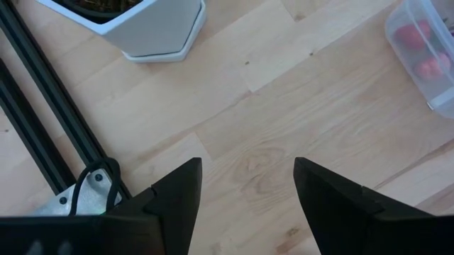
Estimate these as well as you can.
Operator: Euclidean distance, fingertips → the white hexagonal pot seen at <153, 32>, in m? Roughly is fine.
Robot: approx. 0.17 m
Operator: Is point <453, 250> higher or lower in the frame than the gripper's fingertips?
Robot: lower
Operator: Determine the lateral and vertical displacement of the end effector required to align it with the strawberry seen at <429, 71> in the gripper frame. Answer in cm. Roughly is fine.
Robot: 21 cm to the right / 3 cm up
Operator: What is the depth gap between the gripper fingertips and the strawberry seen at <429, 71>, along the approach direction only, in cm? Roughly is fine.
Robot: approx. 16 cm
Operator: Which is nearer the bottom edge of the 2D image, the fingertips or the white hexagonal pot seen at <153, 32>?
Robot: the fingertips
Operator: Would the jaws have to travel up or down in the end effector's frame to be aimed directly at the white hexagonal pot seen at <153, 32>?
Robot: up
